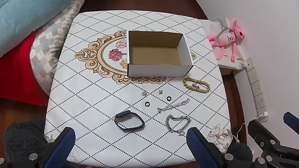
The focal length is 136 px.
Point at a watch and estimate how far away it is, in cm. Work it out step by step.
Location: (129, 121)
Edges: (120, 112), (138, 131)
Size in pixels = √((138 - 120)² + (131 - 112)²) = 26 px
Physical size ≈ 6.8 cm
Distance = focal length × physical size / size in pixels = 136 × 6.8 / 26 = 35.6 cm
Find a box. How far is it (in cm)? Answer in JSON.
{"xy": [158, 53], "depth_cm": 42.8}
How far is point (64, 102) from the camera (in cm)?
36.0
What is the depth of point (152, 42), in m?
0.420
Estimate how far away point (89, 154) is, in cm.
31.1
